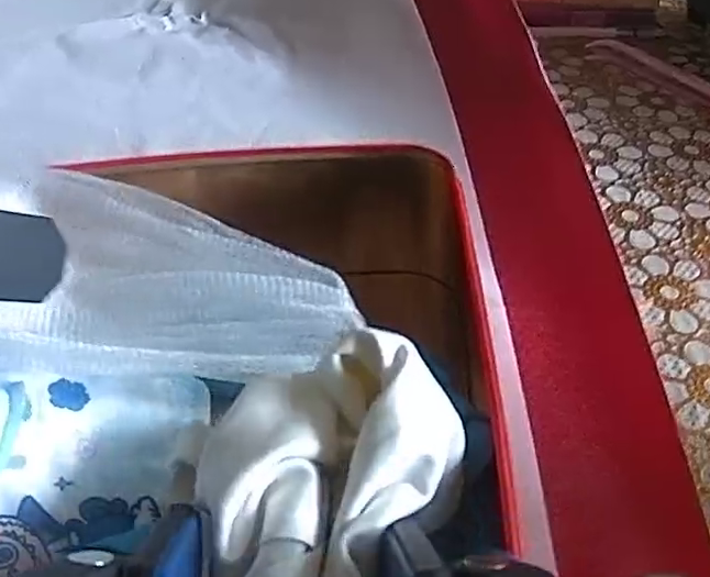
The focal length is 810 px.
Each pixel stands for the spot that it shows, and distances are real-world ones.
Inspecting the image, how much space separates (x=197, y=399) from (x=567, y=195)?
17.4cm

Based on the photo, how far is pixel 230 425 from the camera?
5.88 inches

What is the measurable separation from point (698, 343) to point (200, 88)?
27.9cm

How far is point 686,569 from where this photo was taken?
7.88 inches

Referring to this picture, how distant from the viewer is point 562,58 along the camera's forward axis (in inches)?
16.78

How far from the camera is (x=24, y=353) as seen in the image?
0.19 meters

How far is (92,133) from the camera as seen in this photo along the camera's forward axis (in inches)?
15.56

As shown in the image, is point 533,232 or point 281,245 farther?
point 533,232

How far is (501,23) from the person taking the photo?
0.36m

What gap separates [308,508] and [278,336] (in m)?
0.07

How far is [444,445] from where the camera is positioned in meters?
0.14

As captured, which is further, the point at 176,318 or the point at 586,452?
the point at 586,452

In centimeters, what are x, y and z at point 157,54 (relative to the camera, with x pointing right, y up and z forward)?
(-11.2, 13.7, 45.3)

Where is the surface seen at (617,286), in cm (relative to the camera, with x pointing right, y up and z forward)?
(9.1, 0.1, 27.4)

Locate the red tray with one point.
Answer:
[485, 290]

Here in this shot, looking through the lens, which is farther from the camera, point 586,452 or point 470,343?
point 586,452

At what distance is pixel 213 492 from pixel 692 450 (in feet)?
0.53

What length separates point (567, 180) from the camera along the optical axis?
1.025 ft
